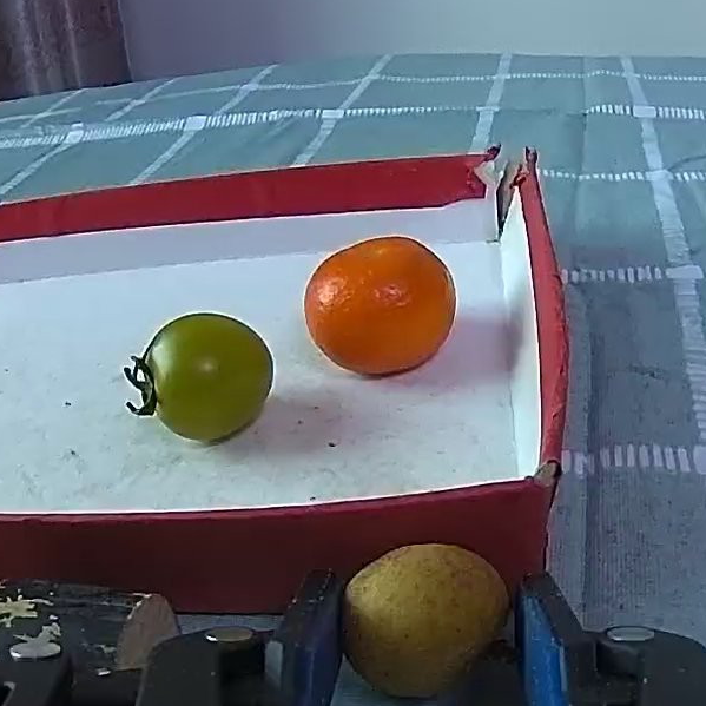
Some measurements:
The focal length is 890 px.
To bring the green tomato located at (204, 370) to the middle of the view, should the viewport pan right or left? Left.
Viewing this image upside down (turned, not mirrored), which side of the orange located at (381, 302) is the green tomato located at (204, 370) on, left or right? Right.
